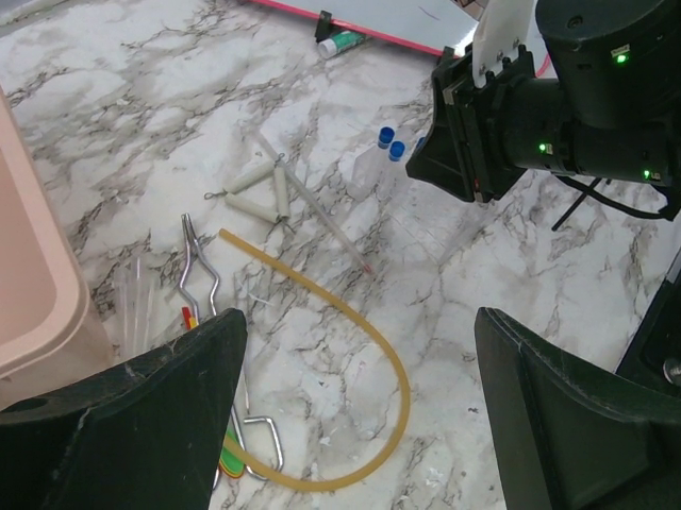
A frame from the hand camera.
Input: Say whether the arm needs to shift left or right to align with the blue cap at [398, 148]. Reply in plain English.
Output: To grasp the blue cap at [398, 148], the jaws have to slide right.
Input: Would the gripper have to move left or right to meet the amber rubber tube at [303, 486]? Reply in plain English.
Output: With respect to the fingers, the amber rubber tube at [303, 486] is located on the left.
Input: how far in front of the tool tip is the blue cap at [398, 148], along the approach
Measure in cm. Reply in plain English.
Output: Measured along the approach axis, the fingertips are short of the blue cap at [398, 148] by 25.6 centimeters.
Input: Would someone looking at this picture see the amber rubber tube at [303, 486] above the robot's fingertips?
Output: No.
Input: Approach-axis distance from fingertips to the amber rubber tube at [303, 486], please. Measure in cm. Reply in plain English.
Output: Depth-wise, along the approach, the amber rubber tube at [303, 486] lies in front of the fingers by 1.3 centimeters.
